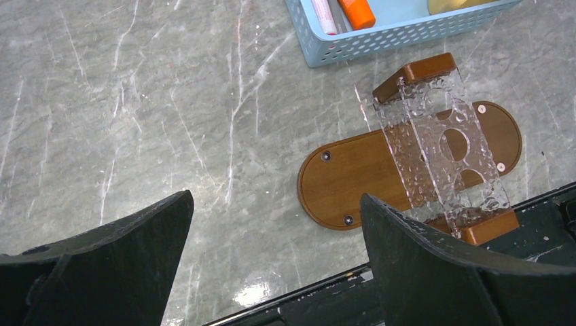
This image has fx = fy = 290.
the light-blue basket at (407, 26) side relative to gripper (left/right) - right
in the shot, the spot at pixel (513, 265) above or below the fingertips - below
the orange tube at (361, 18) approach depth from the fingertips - 29.3 centimeters
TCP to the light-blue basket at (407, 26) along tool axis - 24.3 centimeters
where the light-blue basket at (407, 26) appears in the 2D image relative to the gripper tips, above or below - above
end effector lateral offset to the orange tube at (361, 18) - right 9.6 centimeters
